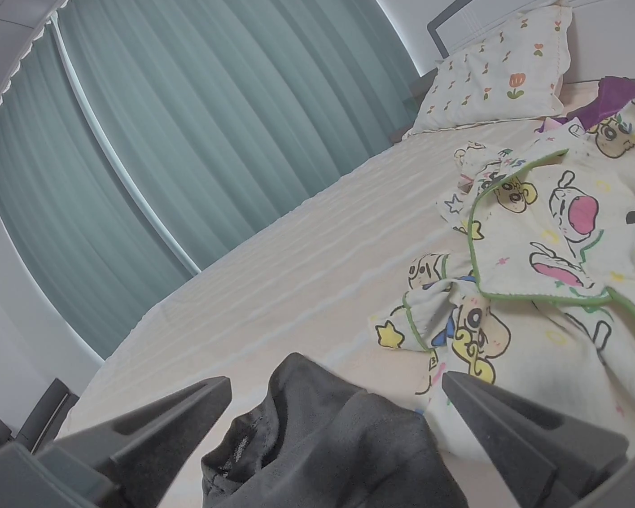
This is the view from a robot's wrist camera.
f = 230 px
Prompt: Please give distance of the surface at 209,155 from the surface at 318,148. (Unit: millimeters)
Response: roughly 615 mm

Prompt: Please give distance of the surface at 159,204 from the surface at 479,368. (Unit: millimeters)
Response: roughly 1605 mm

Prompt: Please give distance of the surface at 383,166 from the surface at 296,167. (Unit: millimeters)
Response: roughly 674 mm

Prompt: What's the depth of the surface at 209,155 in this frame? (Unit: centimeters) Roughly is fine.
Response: 119 cm or so.

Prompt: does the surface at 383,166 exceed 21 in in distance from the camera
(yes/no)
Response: yes

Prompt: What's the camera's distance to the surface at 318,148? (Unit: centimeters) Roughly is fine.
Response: Depth: 124 cm.

